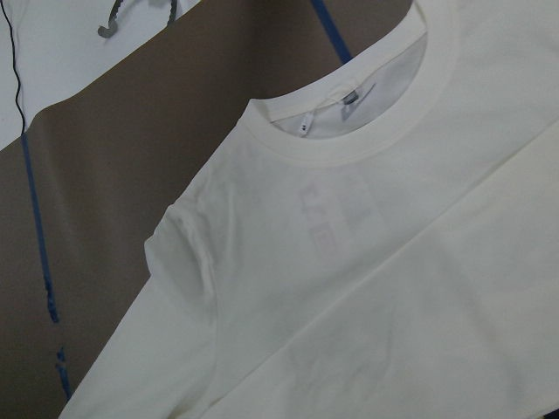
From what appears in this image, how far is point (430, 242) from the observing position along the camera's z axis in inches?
12.05

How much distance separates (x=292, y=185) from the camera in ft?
1.190

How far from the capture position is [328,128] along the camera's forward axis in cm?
35.9

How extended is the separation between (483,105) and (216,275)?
0.876ft

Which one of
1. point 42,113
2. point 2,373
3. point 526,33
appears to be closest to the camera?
point 526,33

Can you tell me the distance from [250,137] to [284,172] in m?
0.053

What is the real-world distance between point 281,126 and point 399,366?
0.227 m

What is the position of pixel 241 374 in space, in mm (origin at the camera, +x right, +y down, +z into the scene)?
(-33, 142, 346)

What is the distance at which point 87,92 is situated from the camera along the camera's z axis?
1.621 feet

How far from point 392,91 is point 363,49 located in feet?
0.168

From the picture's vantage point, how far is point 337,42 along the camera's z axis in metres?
0.373

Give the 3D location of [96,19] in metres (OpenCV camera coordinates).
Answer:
(-0.309, -0.316, 0.675)

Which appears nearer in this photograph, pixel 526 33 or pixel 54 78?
pixel 526 33

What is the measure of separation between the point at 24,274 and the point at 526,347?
512 mm

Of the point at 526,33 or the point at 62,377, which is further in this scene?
the point at 62,377

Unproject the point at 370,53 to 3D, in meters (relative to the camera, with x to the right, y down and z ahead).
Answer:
(0.080, -0.137, 0.357)

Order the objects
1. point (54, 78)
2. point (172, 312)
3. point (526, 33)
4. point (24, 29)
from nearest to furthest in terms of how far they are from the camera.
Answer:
point (526, 33)
point (172, 312)
point (54, 78)
point (24, 29)

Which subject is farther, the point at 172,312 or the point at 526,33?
the point at 172,312

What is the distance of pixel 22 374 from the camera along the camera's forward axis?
449 millimetres

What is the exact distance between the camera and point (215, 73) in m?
0.422

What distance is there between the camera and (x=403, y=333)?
0.987ft

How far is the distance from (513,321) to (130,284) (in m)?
0.341

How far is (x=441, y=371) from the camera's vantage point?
286 millimetres
